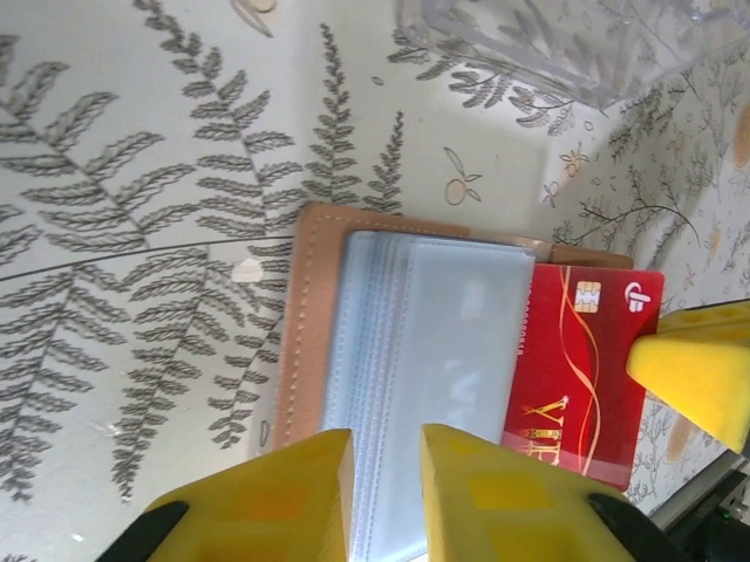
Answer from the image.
The off-center distance of the red credit card at (580, 364) from the gripper centerline is 0.07 m to the right.
The gripper's remaining advance to be level with the red credit card at (580, 364) is 0.06 m.
